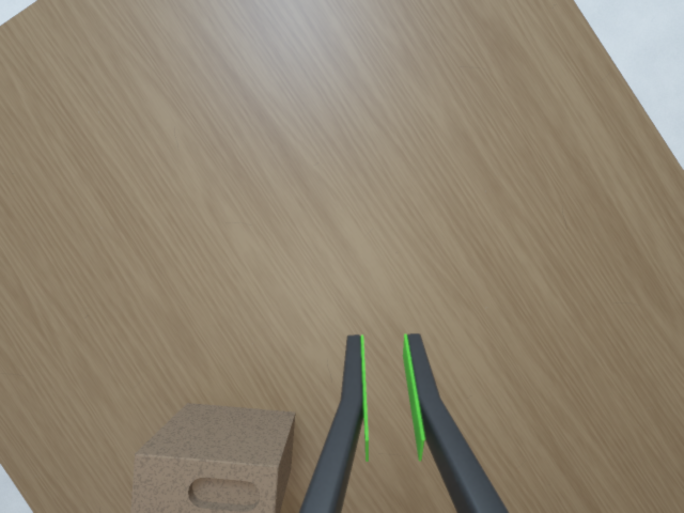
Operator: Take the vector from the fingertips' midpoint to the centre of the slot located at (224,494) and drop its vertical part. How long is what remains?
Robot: 0.099 meters
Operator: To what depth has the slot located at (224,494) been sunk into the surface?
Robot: 0.005 meters
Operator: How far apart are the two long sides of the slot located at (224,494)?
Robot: 0.014 meters
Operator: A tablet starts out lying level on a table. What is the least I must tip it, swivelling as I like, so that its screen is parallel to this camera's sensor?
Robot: 1 degree
